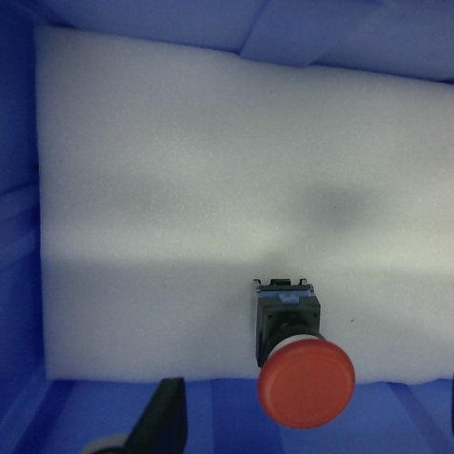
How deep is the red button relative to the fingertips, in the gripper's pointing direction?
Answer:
Around 0.7 centimetres to go.
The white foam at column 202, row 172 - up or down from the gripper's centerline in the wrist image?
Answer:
Go up to aim at the white foam.
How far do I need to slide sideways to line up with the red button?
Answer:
From here, 0.3 centimetres left.
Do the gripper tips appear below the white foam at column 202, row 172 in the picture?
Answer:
Yes.
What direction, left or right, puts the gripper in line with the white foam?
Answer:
Left.
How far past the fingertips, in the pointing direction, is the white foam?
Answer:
6.9 centimetres forward.
